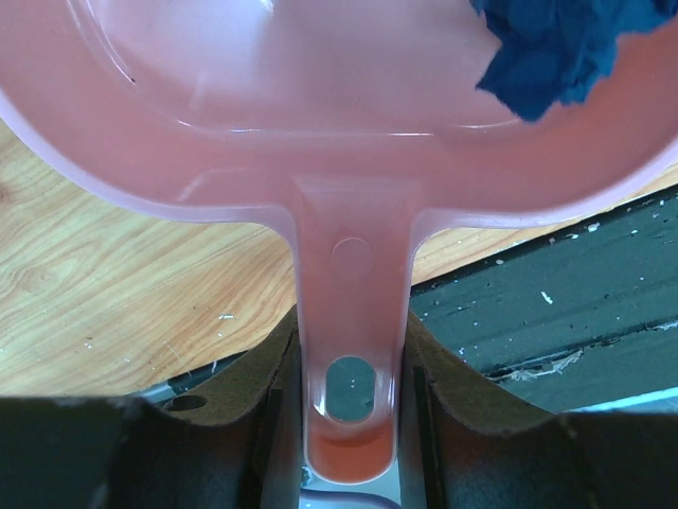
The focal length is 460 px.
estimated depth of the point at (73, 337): 220 mm.
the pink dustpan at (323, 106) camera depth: 116 mm.
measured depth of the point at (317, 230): 100 mm.
